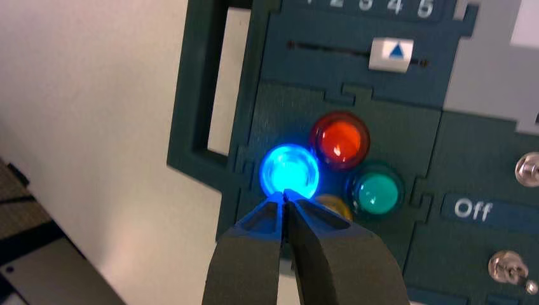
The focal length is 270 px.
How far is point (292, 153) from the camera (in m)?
0.146
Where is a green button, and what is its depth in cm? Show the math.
Pixel: (379, 190)
Endpoints: (358, 189), (398, 199)
Apparent size = √((398 - 358)² + (199 - 189)²) = 41 px
Real size ≈ 2.1 cm
Depth = focal length · real size / apparent size = 270 · 2.1 / 41 = 13.8 cm
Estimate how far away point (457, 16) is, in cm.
13.5
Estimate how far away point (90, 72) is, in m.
0.252
